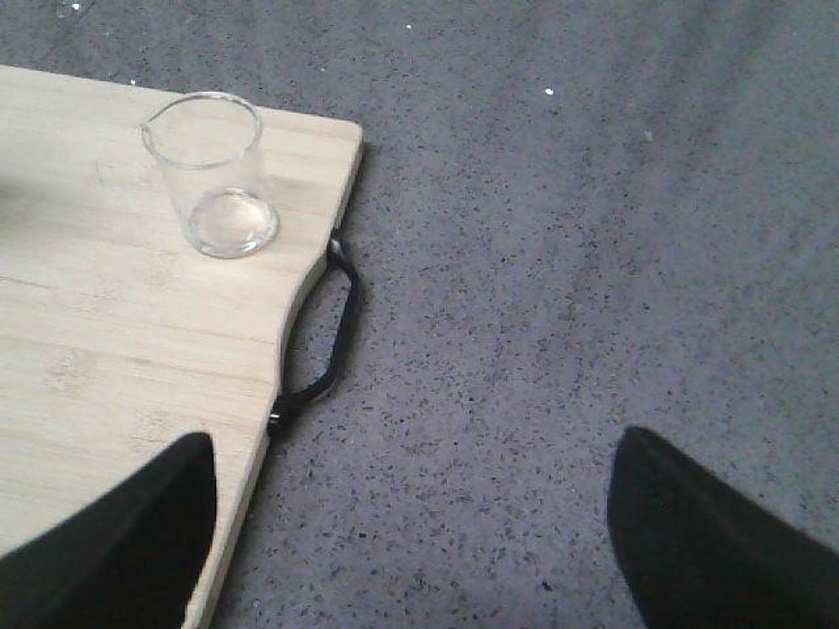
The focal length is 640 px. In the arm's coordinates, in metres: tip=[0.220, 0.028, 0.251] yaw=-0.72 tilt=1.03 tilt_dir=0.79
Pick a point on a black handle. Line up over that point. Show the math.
Black handle: at (290, 405)
Where the gripper would land: below the image
Offset right in the image ≈ -0.045 m
Offset up in the image ≈ 0.084 m
Image right, in the arm's axes = (cos(yaw), sin(yaw)) = (cos(-0.72), sin(-0.72)) = (0.752, -0.659)
Image up, in the arm's axes = (-sin(yaw), cos(yaw)) = (0.659, 0.752)
Move = offset right · image right + offset up · image up = -0.045 · (0.752, -0.659) + 0.084 · (0.659, 0.752) = (0.022, 0.093) m
New position = tip + move = (0.220, 0.028) + (0.022, 0.093) = (0.242, 0.121) m
Length of the move = √(0.022² + 0.093²) = 0.096 m
Lined up before the move (within 0.02 m)? 0.096 ≥ 0.02, so no
